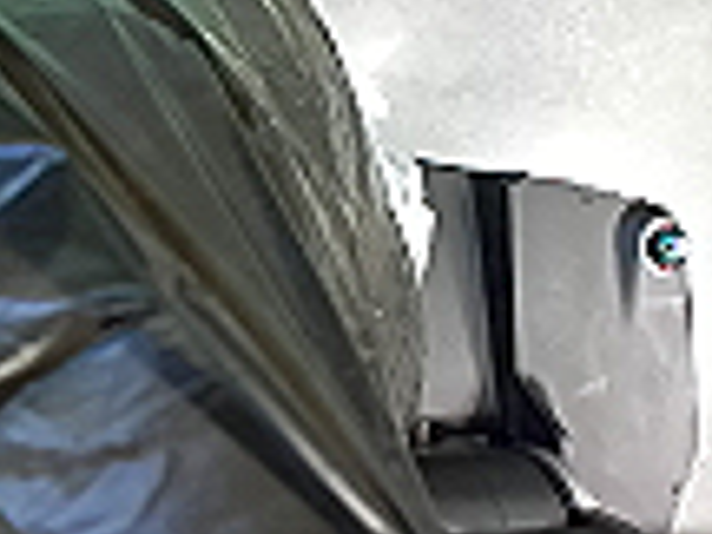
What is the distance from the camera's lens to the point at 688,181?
109.9 centimetres

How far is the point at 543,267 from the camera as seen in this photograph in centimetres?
58.1

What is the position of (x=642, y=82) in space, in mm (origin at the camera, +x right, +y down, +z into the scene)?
(466, -304, 1051)

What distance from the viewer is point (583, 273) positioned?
1.940ft

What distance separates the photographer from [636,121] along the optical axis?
3.445ft

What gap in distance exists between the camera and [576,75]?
3.273 feet

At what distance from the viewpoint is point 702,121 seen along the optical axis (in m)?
1.104

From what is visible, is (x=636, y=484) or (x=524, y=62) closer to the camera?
(x=636, y=484)

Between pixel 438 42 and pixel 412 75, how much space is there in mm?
66

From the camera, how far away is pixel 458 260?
1.941ft

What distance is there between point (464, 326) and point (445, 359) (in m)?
0.037

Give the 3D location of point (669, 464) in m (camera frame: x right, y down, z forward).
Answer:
(0.308, 0.197, 0.636)

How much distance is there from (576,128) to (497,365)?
573mm

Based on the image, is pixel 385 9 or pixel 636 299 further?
pixel 385 9

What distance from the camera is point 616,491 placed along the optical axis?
22.79 inches

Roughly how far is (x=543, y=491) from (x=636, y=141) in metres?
0.793

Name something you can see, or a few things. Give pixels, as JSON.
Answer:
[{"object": "trash bag", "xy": [42, 326]}]

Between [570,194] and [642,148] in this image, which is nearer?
[570,194]
